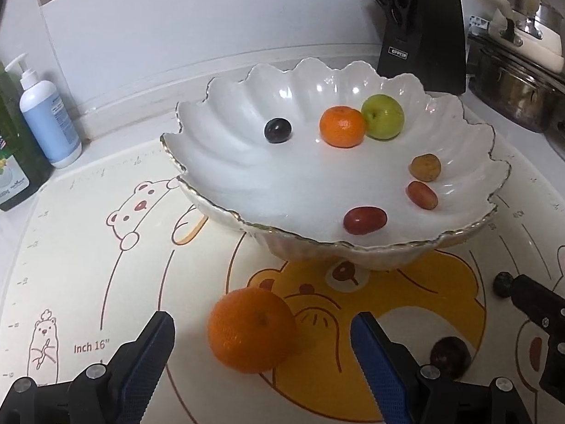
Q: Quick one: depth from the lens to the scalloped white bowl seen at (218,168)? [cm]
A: It's about 23.8cm away.
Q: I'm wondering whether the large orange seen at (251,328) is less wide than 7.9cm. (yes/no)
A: yes
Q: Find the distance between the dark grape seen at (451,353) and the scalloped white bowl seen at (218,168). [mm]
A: Roughly 224mm.
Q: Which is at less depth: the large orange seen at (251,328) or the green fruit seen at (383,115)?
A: The large orange, by the look of it.
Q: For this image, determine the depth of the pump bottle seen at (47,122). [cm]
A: About 27.3cm from the camera.
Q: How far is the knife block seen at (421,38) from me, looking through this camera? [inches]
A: Approximately 11.0in.
